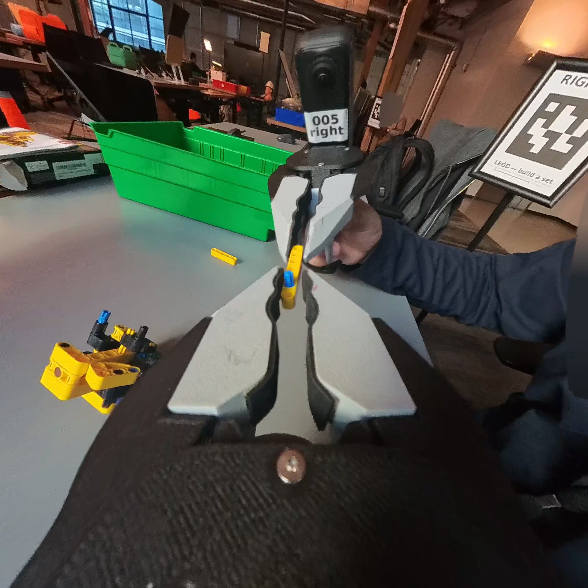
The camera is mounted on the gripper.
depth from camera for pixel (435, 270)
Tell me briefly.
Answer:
32.6 cm.
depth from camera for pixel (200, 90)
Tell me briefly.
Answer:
290.2 cm.
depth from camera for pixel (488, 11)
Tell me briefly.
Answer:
437.0 cm.
